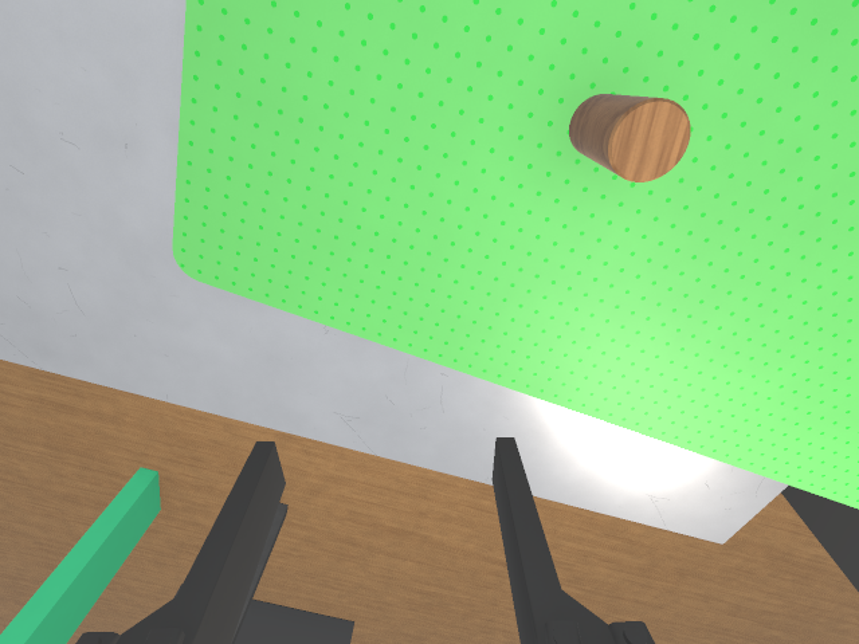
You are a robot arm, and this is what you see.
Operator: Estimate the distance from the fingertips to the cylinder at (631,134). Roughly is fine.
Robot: 145mm
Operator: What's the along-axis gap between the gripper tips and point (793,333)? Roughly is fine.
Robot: 115mm
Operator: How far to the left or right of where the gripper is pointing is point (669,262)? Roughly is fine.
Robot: Right by 154mm
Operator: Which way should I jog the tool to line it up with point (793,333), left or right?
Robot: Right
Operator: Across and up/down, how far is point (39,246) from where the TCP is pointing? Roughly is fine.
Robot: Left by 231mm, then up by 24mm
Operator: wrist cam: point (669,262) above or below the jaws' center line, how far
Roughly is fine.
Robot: Up by 24mm
